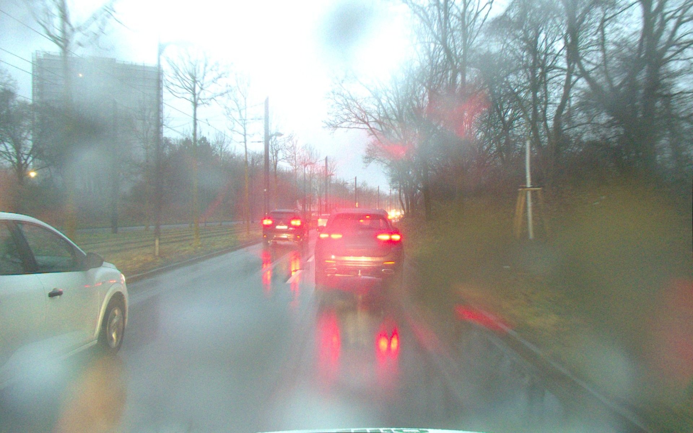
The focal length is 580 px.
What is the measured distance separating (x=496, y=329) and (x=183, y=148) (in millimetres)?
49382

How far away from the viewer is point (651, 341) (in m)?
5.82

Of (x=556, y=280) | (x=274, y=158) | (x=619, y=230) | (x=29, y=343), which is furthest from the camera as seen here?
(x=274, y=158)

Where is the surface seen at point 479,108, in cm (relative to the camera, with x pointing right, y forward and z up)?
(401, 1833, 315)

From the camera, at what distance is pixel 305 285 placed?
36.6 ft

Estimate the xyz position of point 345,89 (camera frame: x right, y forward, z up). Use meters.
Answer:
(-0.41, 35.98, 7.27)

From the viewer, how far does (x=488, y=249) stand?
15.8 metres

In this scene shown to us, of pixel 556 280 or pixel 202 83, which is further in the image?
pixel 202 83

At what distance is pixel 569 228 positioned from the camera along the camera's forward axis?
13.8 metres

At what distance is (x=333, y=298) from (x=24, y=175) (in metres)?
56.2

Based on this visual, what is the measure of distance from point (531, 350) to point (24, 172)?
202 feet

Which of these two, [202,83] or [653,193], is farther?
[202,83]

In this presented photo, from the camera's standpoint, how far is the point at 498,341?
7246 mm

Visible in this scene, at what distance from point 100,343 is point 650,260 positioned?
346 inches

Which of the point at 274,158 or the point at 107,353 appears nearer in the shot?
the point at 107,353

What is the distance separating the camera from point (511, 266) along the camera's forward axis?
500 inches

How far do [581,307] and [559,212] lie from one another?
824cm

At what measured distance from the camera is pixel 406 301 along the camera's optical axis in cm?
1110

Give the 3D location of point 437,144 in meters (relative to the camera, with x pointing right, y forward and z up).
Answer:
(3.70, 25.15, 2.80)

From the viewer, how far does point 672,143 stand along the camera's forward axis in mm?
11865

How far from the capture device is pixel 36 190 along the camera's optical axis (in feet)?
177

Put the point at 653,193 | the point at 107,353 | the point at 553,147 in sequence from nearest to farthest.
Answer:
the point at 107,353 < the point at 653,193 < the point at 553,147

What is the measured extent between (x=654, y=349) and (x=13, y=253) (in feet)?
17.9
